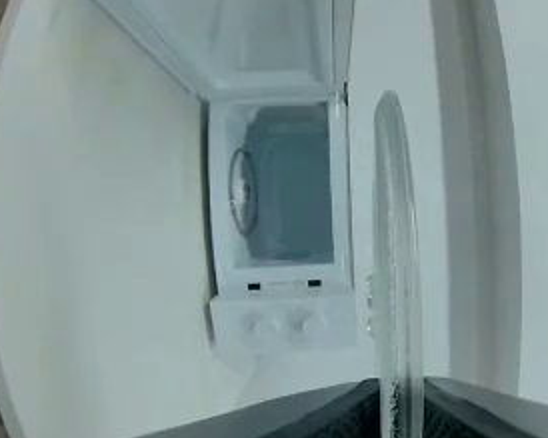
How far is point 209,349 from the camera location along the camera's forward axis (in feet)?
1.765

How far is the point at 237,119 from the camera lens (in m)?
0.589

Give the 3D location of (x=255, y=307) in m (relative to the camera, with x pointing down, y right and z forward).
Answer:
(0.142, -0.035, 0.498)

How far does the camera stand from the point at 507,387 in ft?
2.070

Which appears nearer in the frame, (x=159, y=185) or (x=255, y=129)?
(x=159, y=185)

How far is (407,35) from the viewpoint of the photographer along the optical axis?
844mm

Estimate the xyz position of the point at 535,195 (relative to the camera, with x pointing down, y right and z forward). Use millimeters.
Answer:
(-75, 677, 597)

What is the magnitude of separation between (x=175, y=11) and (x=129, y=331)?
1.120ft

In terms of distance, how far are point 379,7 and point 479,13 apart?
346 millimetres

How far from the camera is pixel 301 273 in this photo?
514mm

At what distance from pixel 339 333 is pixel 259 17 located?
456mm

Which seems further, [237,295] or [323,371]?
[323,371]

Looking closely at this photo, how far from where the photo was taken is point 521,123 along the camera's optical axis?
61.5cm

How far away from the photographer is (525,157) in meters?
0.608

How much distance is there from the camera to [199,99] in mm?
537

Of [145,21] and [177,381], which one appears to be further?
[177,381]

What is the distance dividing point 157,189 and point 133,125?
0.301ft

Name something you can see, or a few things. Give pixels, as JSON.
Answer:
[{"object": "plate", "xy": [395, 283]}]
